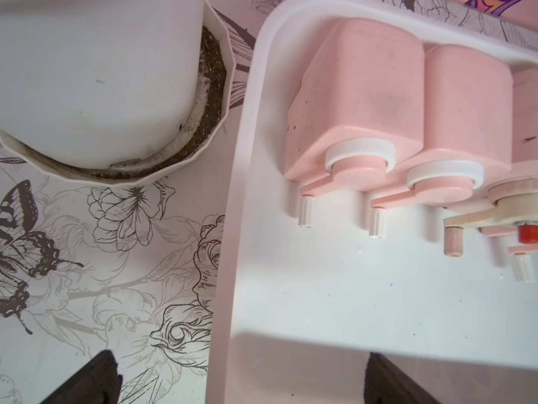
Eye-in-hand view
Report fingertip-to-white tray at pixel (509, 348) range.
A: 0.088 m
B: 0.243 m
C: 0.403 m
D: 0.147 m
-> B
